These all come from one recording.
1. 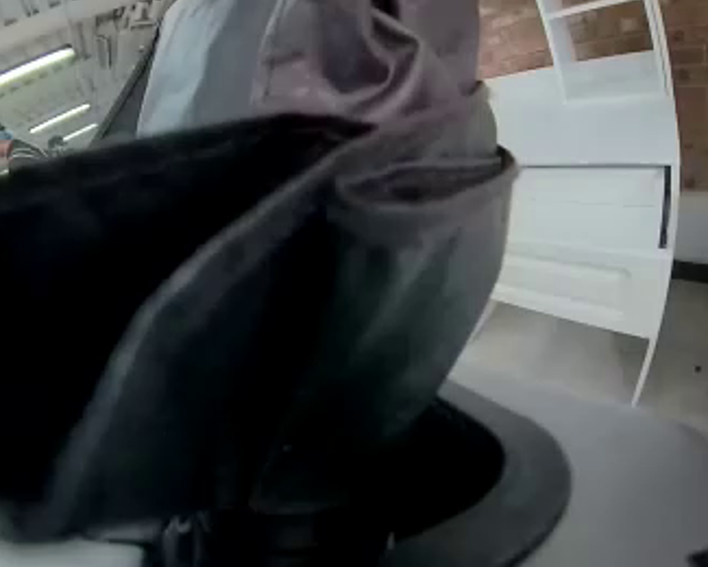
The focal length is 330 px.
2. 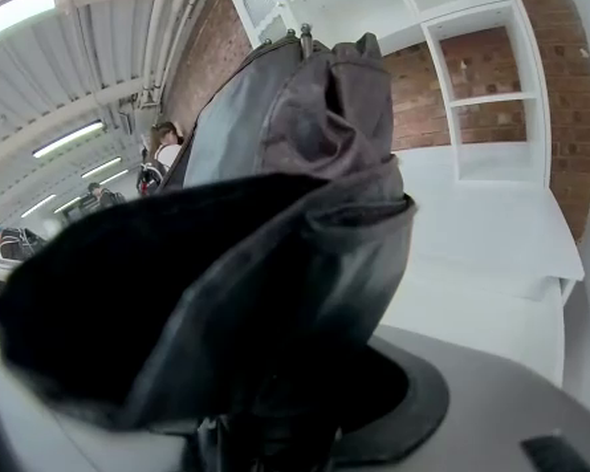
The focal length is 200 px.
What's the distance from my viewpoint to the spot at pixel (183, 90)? 82.3 inches.
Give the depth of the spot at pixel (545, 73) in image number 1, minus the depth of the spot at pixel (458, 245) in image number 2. 22.3 inches.
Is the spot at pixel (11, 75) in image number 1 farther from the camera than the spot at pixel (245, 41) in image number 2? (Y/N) Y.
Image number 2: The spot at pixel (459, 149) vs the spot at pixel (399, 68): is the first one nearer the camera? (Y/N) Y.
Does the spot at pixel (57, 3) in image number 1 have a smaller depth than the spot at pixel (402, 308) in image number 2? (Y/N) N.
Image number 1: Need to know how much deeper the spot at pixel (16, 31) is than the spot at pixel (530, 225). 33.7 inches.
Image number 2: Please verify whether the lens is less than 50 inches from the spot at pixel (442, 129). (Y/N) Y.
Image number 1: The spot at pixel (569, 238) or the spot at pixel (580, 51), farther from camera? The spot at pixel (580, 51).
